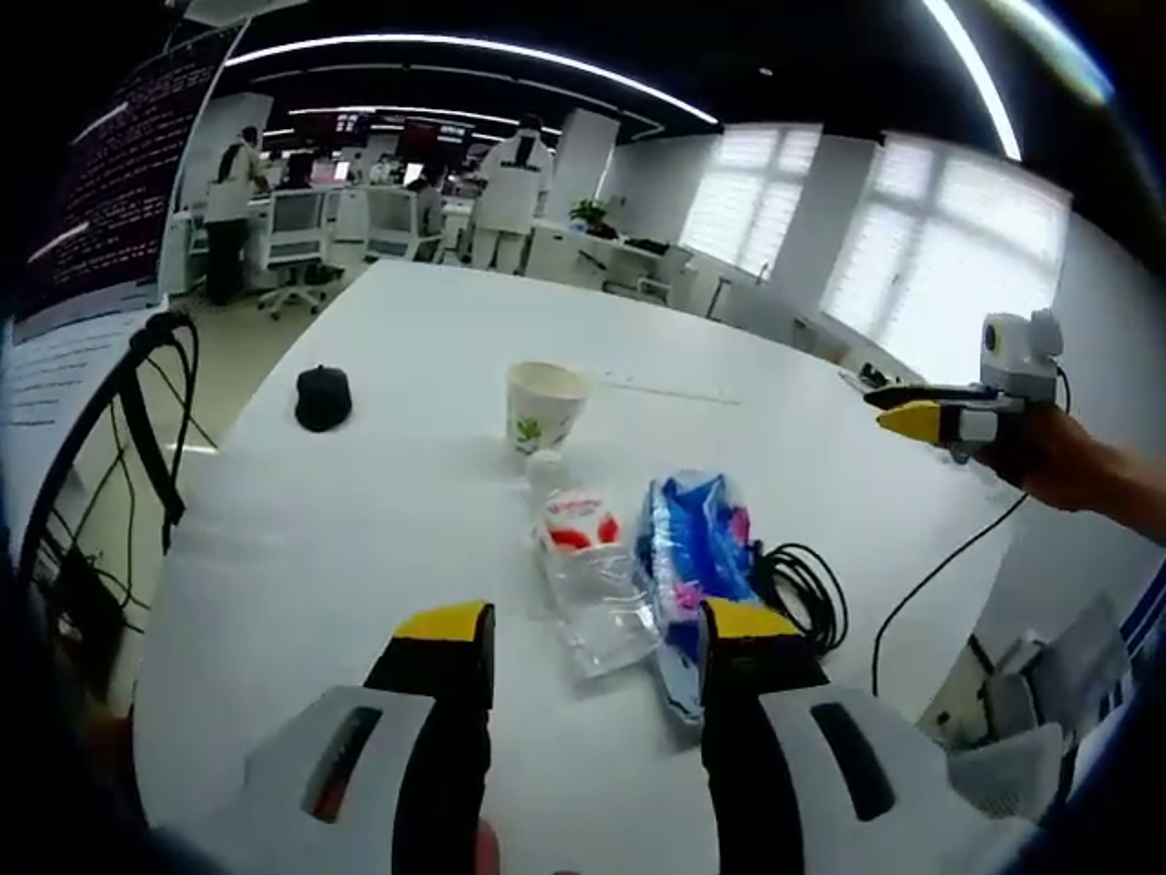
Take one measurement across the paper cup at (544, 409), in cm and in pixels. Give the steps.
True size ≈ 6.5 cm
Opposite edges: (507, 409), (582, 409)
Apparent size = 582 - 507 = 75 px
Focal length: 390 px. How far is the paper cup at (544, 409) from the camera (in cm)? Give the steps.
Distance = focal length * true size / apparent size = 390 * 6.5 / 75 = 33.8 cm
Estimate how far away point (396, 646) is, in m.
0.076
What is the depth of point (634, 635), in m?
0.235
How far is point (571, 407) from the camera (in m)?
0.329
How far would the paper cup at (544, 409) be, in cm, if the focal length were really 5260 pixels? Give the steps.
Distance = focal length * true size / apparent size = 5260 * 6.5 / 75 = 455.9 cm
